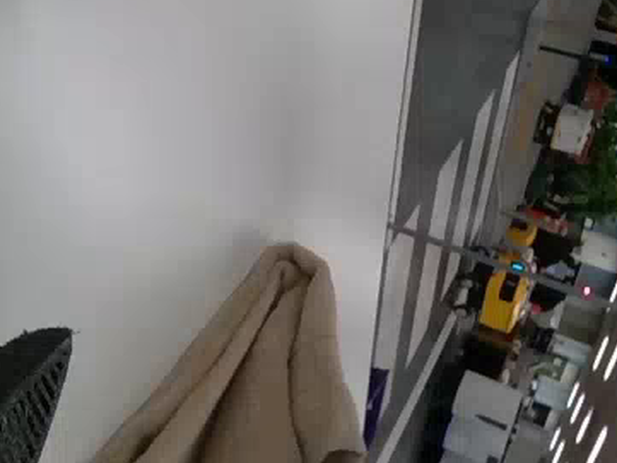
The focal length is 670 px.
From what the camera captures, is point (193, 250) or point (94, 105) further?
point (193, 250)

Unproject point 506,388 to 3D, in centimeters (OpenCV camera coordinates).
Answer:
(250.4, 196.8, 859.4)

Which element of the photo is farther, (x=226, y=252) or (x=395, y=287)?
(x=395, y=287)

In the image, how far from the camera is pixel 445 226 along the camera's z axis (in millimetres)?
5562

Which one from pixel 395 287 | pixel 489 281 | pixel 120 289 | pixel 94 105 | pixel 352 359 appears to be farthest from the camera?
pixel 489 281

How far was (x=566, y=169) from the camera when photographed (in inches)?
388.27

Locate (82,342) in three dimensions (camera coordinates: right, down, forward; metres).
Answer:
(-0.111, 0.054, 0.343)

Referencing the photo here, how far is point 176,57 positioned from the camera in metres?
0.325

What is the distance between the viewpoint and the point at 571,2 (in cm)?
785.0

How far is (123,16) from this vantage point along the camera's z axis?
28.2cm

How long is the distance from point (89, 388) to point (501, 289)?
7.604 m

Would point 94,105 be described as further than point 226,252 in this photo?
No

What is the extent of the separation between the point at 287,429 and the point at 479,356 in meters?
9.251

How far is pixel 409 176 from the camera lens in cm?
416.2

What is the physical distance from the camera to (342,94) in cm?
52.6

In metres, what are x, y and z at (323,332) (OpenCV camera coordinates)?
(0.011, 0.067, 0.467)

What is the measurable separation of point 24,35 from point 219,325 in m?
0.259

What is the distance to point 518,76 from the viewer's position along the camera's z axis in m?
6.384

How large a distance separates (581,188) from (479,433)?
12.679 feet

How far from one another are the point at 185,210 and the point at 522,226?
9.014m

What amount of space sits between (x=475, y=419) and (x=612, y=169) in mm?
4209

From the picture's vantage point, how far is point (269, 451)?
0.425 metres

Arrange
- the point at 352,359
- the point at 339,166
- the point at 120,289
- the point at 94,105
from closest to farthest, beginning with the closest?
the point at 94,105, the point at 120,289, the point at 339,166, the point at 352,359
